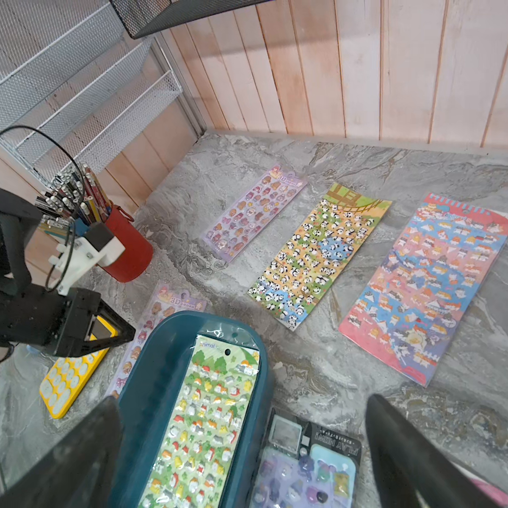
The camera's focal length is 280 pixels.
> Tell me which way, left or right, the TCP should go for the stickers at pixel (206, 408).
left
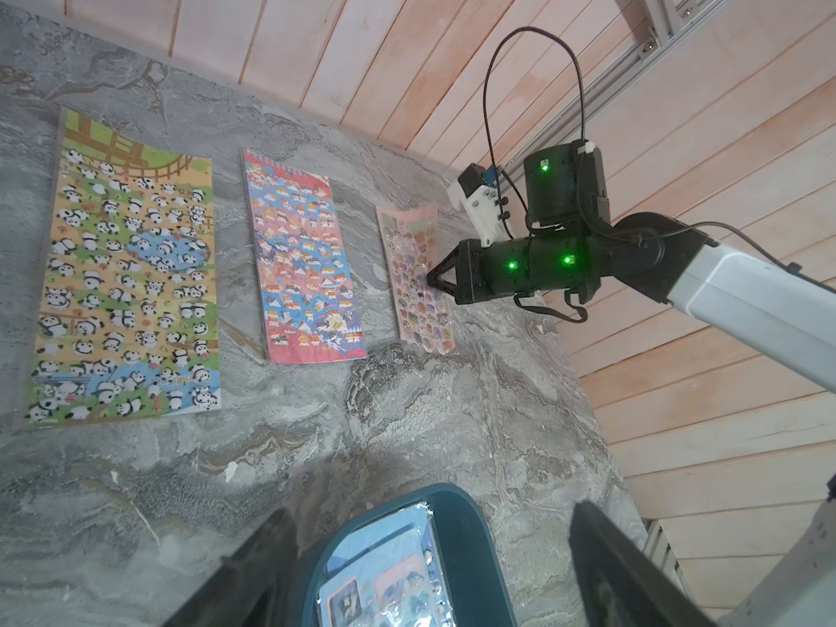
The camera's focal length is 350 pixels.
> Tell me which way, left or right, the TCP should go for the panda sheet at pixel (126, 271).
left
